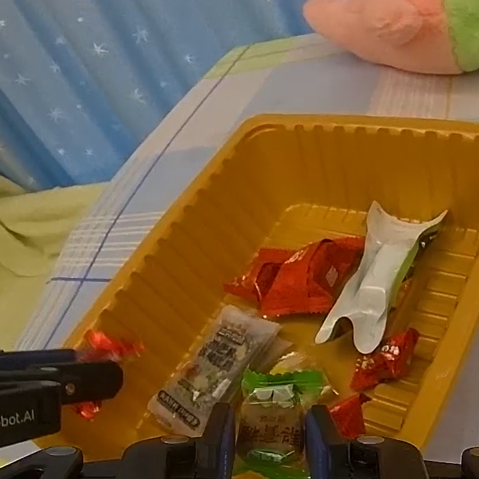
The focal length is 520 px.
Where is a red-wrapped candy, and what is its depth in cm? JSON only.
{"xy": [388, 362], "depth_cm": 25.6}
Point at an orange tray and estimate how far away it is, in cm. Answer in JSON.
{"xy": [288, 180], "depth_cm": 38.0}
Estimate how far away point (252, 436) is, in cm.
14.2
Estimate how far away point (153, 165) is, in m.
0.532
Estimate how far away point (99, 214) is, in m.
0.506
